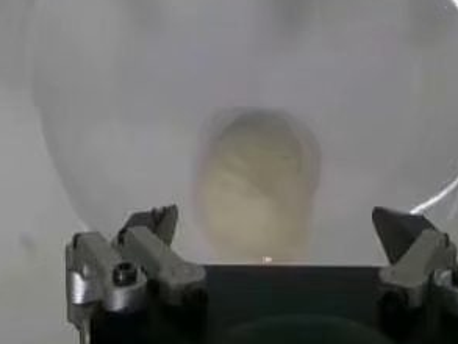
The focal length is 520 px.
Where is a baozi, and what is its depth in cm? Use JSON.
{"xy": [255, 182], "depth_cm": 34.0}
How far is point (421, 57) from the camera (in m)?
0.369
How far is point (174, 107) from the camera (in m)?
0.345
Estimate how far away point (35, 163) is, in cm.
33.5
